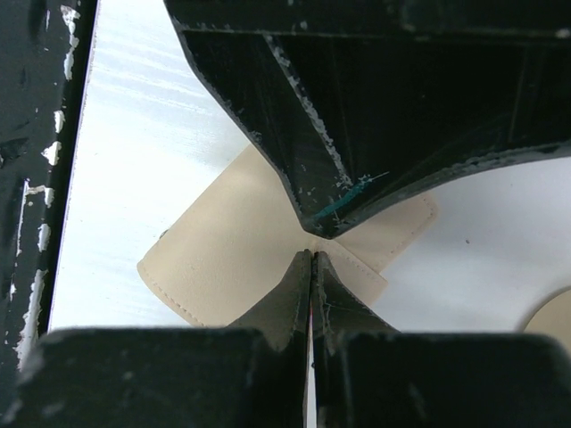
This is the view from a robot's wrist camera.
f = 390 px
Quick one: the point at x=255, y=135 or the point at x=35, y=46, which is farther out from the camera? The point at x=35, y=46
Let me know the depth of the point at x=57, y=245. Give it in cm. ~16.1cm
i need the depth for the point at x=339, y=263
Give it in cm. ~15.9cm
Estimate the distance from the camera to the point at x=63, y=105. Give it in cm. ~14.9cm
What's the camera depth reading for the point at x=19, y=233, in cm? ~15.8cm
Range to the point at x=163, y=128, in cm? ~15.4cm
